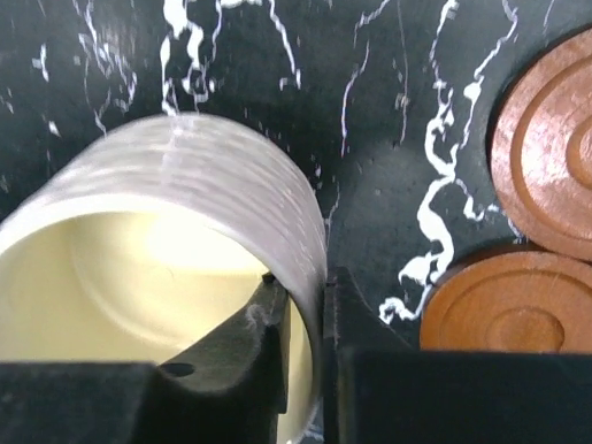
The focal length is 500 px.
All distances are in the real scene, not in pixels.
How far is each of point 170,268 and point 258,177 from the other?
67 mm

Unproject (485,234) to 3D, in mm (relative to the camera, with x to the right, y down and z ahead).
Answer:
(97, 6, 246)

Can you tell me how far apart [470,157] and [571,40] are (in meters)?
0.065

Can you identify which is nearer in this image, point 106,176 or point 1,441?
point 1,441

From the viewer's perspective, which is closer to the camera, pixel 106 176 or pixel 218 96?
pixel 106 176

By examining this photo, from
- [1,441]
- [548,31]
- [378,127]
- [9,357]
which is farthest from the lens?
[378,127]

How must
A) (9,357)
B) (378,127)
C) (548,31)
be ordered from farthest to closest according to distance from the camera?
(378,127)
(548,31)
(9,357)

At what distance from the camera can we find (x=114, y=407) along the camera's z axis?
1.30 inches

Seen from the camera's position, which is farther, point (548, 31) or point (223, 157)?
point (548, 31)

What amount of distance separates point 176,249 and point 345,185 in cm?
10.1

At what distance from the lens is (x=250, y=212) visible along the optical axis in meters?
0.123

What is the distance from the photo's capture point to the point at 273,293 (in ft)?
0.381

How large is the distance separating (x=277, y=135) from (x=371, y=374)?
22.4cm

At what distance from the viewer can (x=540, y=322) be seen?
25.4 centimetres

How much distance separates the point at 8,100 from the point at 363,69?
19.3 centimetres

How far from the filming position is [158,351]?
18.3 centimetres

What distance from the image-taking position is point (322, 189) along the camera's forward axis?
0.844ft

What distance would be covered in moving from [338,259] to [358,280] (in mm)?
17

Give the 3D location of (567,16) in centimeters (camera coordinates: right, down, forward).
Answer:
(11.2, -8.4, 19.5)

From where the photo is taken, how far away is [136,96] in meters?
0.259

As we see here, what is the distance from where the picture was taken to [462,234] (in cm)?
25.0

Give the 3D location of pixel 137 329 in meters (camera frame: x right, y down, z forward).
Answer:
(-0.056, 0.039, 0.184)

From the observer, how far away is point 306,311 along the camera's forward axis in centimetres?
12.1
